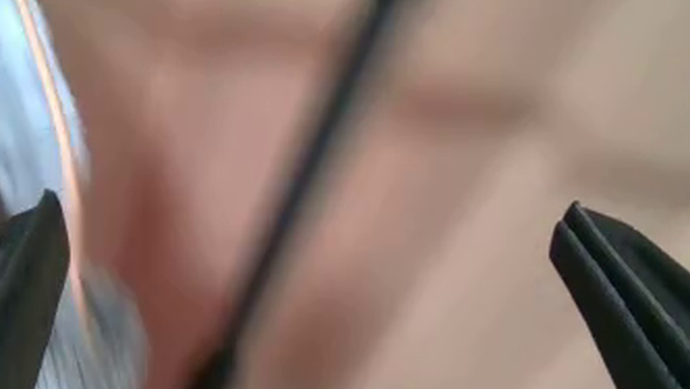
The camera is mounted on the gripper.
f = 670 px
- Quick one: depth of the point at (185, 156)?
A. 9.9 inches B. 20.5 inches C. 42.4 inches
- B
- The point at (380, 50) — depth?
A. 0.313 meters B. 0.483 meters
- B
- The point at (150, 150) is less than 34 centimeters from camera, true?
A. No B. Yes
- A
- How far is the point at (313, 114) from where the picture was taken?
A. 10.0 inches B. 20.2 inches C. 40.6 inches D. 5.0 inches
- B
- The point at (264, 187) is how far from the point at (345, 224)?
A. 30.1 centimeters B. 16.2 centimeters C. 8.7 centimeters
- C
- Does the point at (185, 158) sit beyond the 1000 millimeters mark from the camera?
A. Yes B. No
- B
